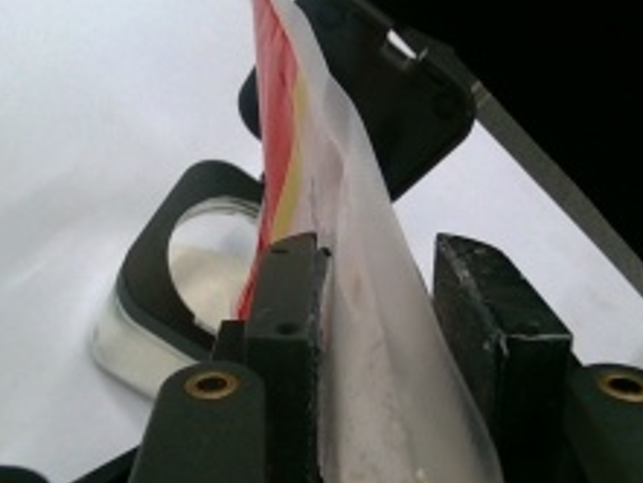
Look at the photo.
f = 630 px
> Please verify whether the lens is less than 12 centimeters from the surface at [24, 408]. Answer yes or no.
no
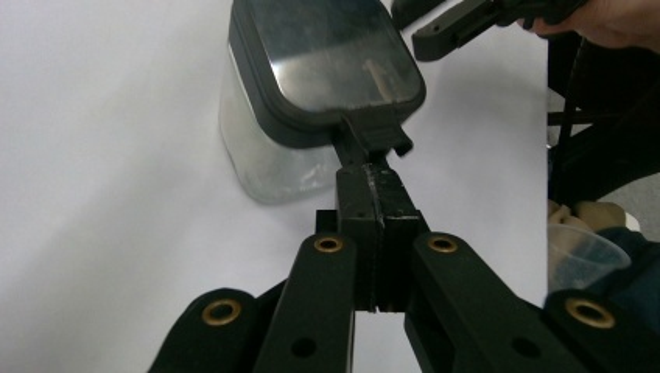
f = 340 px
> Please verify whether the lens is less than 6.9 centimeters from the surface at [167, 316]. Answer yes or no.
no
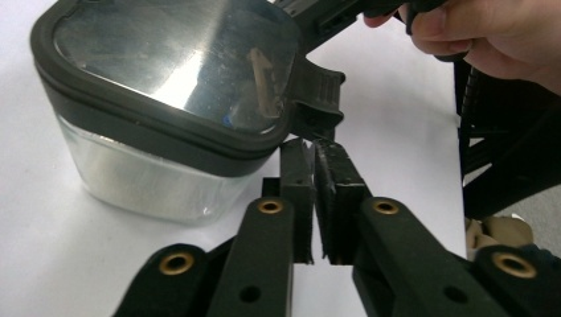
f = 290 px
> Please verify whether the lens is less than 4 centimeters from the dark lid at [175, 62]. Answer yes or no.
no
